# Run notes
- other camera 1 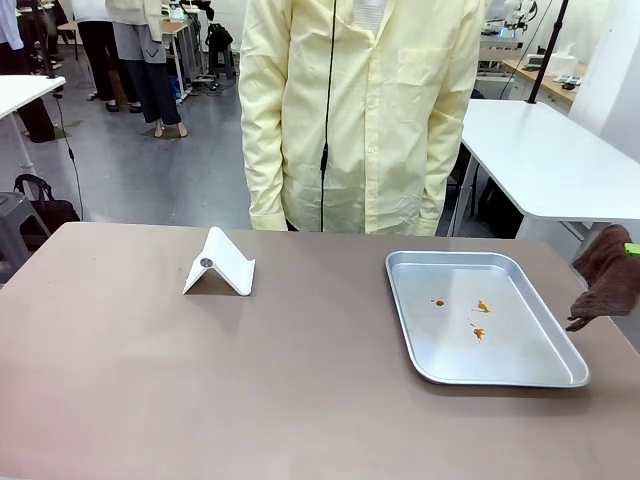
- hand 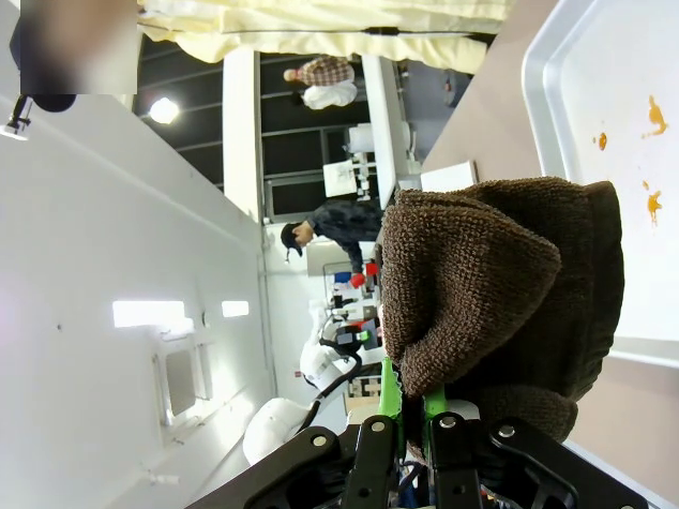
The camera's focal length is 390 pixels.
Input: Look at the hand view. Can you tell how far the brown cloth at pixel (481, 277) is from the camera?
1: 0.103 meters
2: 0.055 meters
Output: 1
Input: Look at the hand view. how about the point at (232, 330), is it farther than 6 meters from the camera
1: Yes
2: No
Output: 2
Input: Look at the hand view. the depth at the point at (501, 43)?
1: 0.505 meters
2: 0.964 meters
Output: 1
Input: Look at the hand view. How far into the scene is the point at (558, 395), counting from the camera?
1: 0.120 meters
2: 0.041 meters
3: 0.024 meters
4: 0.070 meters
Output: 1
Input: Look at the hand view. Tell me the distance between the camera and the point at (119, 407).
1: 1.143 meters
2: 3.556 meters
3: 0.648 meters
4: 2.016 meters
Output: 4
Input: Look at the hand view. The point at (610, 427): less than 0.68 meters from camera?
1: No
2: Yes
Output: 2
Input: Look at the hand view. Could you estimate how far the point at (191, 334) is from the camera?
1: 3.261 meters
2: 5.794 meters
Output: 1
